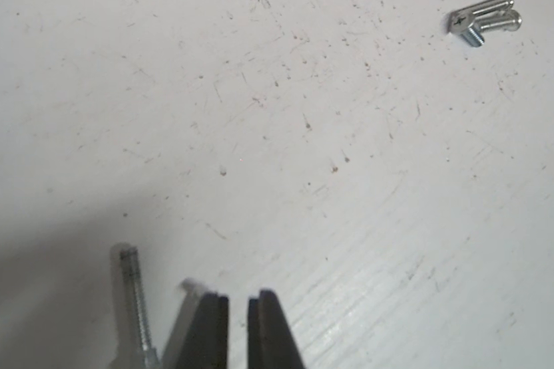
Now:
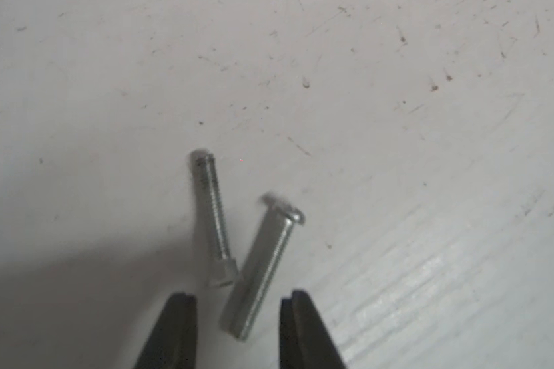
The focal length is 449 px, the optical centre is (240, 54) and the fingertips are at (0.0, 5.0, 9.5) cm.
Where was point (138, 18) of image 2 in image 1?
[66, 114]
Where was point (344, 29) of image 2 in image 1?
[257, 118]
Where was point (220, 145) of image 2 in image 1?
[143, 235]
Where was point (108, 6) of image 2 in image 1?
[35, 104]
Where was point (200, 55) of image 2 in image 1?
[125, 148]
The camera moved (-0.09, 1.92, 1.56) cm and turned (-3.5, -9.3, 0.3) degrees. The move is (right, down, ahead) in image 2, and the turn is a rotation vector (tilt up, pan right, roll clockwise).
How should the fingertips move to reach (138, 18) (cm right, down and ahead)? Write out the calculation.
Same point in image 1: (66, 114)
Lens distortion: small, but non-square pixels can throw off triangulation
Estimated depth ≈ 13.5 cm
Right of the camera = (x − centre x) × depth ÷ focal length = (138 − 240) × 13.5 ÷ 449 = -3.1 cm
Down from the camera = (y − centre y) × depth ÷ focal length = (18 − 54) × 13.5 ÷ 449 = -1.1 cm
From the fingertips = (right, down, depth) − fingertips = (-3.1, -1.1, 13.5) − (0.0, 5.0, 9.5) = (-3.1, -6.1, 4.0) cm
Between the fingers? no
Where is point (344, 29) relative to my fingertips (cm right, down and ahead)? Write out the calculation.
Same point in image 1: (257, 118)
Lens distortion: small, but non-square pixels can throw off triangulation
Estimated depth ≈ 14.5 cm
Right of the camera = (x − centre x) × depth ÷ focal length = (344 − 240) × 14.5 ÷ 449 = 3.4 cm
Down from the camera = (y − centre y) × depth ÷ focal length = (29 − 54) × 14.5 ÷ 449 = -0.8 cm
From the fingertips = (right, down, depth) − fingertips = (3.4, -0.8, 14.5) − (0.0, 5.0, 9.5) = (3.4, -5.8, 5.0) cm
Between the fingers? no
